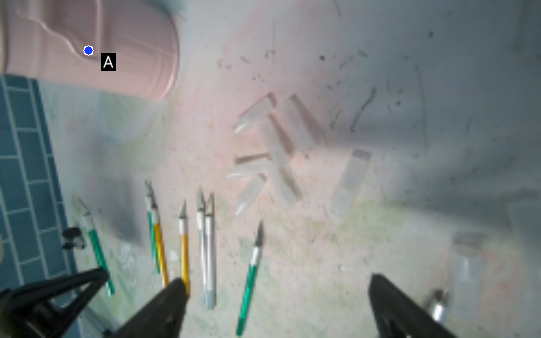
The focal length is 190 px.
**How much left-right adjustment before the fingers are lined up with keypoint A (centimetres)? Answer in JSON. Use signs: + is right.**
{"right_cm": -14.5}

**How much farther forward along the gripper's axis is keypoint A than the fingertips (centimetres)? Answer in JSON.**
{"answer_cm": 10.9}

